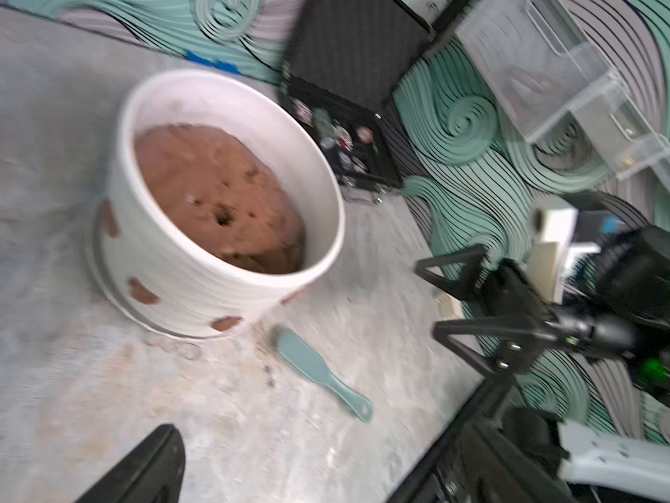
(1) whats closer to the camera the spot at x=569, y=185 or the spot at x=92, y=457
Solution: The spot at x=92, y=457.
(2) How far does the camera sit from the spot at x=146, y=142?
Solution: 26.6 cm.
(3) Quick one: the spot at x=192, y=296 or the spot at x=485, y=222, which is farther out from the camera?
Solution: The spot at x=485, y=222.
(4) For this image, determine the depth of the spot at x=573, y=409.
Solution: 69.7 cm.
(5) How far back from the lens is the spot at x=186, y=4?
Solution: 49.7 cm.
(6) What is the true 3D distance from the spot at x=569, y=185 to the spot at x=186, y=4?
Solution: 78.4 cm.
